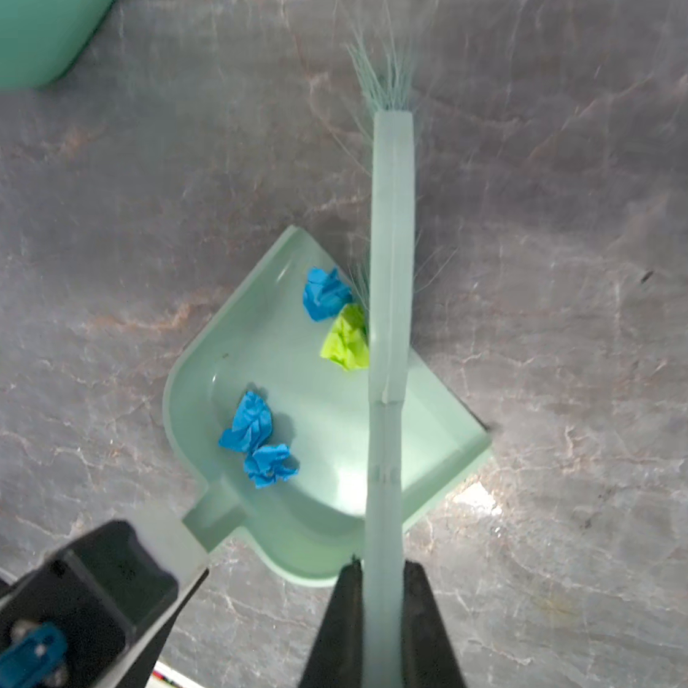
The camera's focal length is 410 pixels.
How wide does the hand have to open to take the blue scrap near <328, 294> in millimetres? 23 millimetres
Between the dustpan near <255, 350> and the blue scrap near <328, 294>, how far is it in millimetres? 59 millimetres
